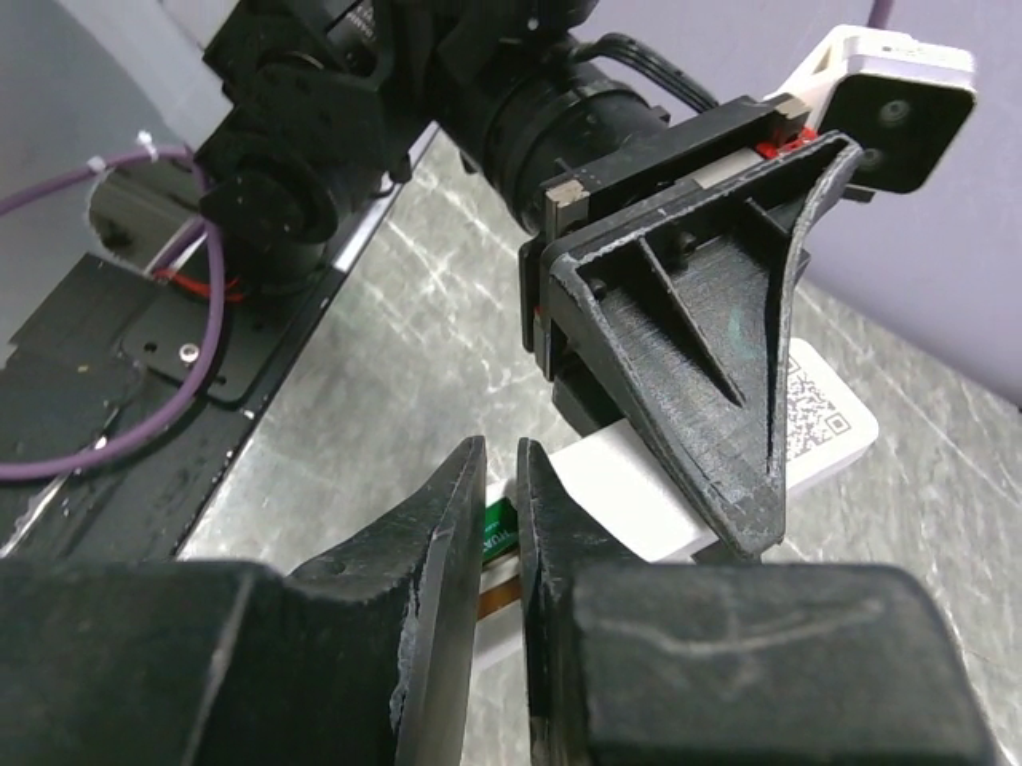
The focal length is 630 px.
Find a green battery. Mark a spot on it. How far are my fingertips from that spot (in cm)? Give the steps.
Where the fingertips would meet: pixel (500, 457), depth ≈ 14.9 cm
Green battery: pixel (502, 519), depth ≈ 14.5 cm
Ahead = object depth − fingertip depth = 14.5 − 14.9 = -0.4 cm
Right of the fingertips ≈ 0.0 cm
Down from the fingertips ≈ 1.4 cm
Total distance = √(ahead² + right² + down²) = √((-0.4)² + 0.0² + 1.4²) = 1.5 cm
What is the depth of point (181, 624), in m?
0.033
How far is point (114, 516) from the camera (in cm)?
31.0
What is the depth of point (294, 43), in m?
0.214
